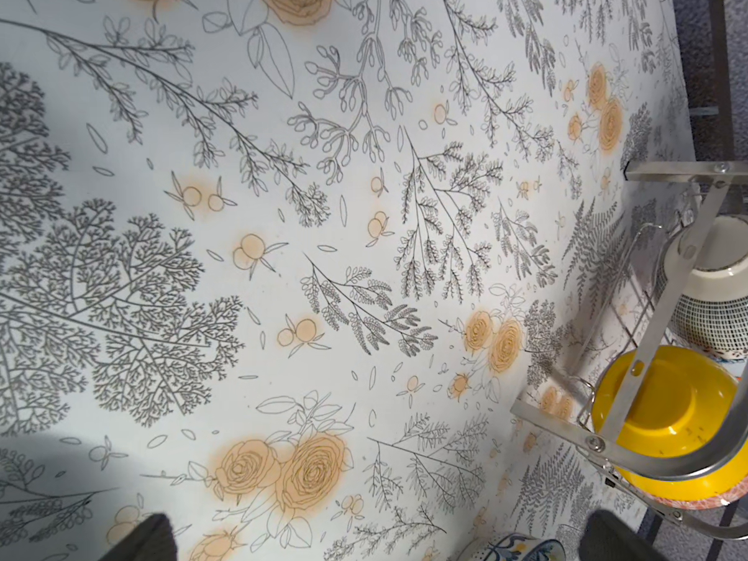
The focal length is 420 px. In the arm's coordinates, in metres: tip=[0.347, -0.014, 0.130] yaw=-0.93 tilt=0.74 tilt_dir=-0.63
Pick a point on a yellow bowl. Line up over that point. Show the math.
Yellow bowl: pixel (688, 390)
Spot straight below the gripper: (199, 366)
Gap right in the image ≈ 0.285 m
Gap up in the image ≈ -0.065 m
Image right, in the arm's axes = (cos(yaw), sin(yaw)) = (cos(-0.93), sin(-0.93)) = (0.598, -0.802)
Image up, in the arm's axes = (-sin(yaw), cos(yaw)) = (0.802, 0.598)
Move = gap right × image right + gap up × image up = 0.285 × (0.598, -0.802) + (-0.065) × (0.802, 0.598) = (0.118, -0.267) m
New position = tip + move = (0.347, -0.014) + (0.118, -0.267) = (0.465, -0.281) m
Distance to move = √(0.118² + (-0.267)²) = 0.292 m
Lined up before moving (within 0.02 m)? 0.292 ≥ 0.02, so no
